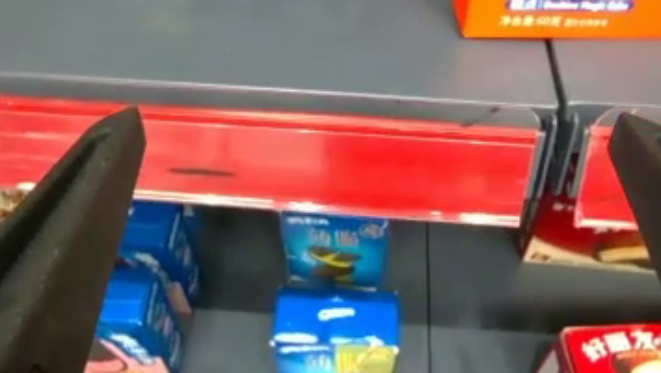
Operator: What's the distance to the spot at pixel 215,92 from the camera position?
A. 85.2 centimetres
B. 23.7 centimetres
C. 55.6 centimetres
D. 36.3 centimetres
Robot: B. 23.7 centimetres
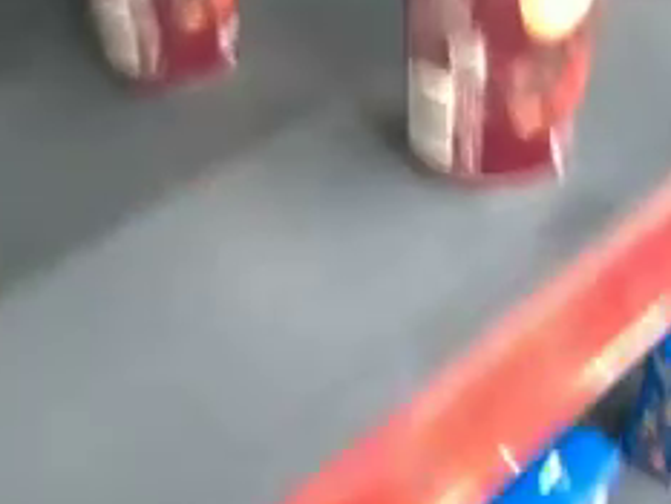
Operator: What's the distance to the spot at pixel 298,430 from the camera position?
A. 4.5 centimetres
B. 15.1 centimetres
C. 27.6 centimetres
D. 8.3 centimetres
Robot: C. 27.6 centimetres
